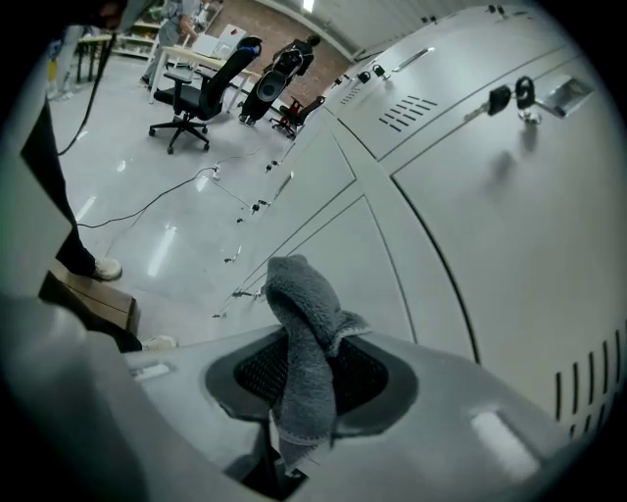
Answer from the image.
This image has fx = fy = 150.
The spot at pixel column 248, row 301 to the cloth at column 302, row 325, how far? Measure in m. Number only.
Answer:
0.288
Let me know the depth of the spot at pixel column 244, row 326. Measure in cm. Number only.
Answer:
29.9
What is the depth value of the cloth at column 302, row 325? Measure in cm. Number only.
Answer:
8.7
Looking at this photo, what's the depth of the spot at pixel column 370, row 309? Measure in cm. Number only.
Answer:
8.9
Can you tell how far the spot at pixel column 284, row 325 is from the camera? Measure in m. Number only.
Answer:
0.093
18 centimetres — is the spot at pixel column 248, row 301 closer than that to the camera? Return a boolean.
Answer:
False
